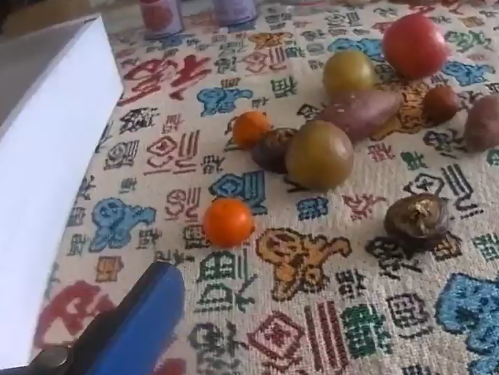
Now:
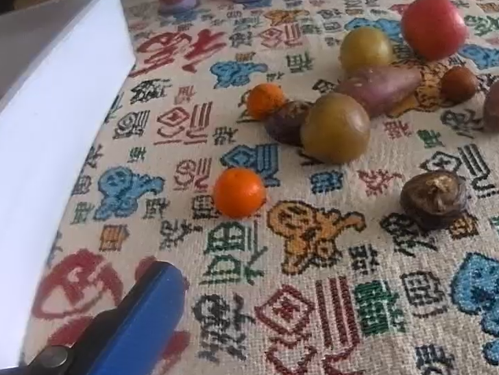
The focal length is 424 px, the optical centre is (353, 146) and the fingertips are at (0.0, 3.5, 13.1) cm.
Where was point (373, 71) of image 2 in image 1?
[355, 95]
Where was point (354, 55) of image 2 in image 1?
[336, 79]
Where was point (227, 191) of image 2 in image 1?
[216, 221]
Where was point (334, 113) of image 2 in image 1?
[317, 140]
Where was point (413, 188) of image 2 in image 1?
[396, 213]
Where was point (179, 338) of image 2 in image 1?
[176, 366]
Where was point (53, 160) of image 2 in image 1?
[49, 187]
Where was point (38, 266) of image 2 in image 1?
[37, 298]
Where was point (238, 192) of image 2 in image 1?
[227, 221]
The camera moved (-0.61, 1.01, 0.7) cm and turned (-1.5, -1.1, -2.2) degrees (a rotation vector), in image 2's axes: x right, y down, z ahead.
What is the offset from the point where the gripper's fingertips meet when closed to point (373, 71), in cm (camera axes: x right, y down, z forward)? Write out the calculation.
Same point in image 1: (355, 95)
Lens distortion: too large to triangulate
Depth by eye ≈ 33.1 cm
Right of the camera = (x - centre x) × depth / focal length = (373 - 353) × 33.1 / 424 = 1.6 cm
Down from the camera = (y - centre y) × depth / focal length = (71 - 146) × 33.1 / 424 = -5.9 cm
From the fingertips = (right, down, depth) - fingertips = (1.6, -5.9, 33.1) - (0.0, 3.5, 13.1) = (1.6, -9.4, 20.0) cm
If I closed now, would that point be between the fingertips? no
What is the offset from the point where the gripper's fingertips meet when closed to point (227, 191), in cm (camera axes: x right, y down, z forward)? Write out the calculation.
Same point in image 1: (216, 221)
Lens distortion: too large to triangulate
Depth by eye ≈ 25.4 cm
Right of the camera ≈ -7.8 cm
Down from the camera ≈ 2.8 cm
From the fingertips = (right, down, depth) - fingertips = (-7.8, 2.8, 25.4) - (0.0, 3.5, 13.1) = (-7.8, -0.7, 12.3) cm
If I closed now, would that point be between the fingertips? no
